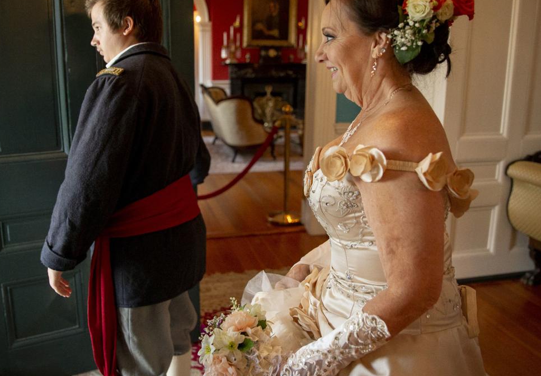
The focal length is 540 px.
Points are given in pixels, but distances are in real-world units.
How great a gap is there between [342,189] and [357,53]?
319 millimetres

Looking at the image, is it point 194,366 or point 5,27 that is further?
point 194,366

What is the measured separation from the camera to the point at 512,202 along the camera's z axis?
3.60 m

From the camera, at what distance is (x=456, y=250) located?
11.9 ft

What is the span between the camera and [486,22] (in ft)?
10.7

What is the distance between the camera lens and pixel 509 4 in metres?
3.30

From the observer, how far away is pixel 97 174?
59.6 inches

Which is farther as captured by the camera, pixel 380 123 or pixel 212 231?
pixel 212 231

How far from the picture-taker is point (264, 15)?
9938mm

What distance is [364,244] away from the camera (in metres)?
1.24

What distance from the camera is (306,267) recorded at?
5.27 ft

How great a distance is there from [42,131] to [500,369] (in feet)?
7.87

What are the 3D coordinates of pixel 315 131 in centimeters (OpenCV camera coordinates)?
(35, -45, 427)

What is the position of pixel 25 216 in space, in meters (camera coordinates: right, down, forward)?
(-1.01, 0.12, 2.20)

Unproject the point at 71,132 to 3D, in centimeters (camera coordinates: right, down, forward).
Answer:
(-83, -23, 221)

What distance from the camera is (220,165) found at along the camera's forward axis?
24.0ft

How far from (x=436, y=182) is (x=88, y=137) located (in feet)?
3.21

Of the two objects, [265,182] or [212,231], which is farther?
[265,182]

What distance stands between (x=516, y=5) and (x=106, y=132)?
2815 mm

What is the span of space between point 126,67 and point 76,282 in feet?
3.84

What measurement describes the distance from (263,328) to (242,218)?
373cm

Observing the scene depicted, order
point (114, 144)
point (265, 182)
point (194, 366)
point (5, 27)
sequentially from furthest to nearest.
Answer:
point (265, 182) > point (194, 366) > point (5, 27) > point (114, 144)

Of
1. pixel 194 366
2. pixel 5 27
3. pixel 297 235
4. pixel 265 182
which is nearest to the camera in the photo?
pixel 5 27
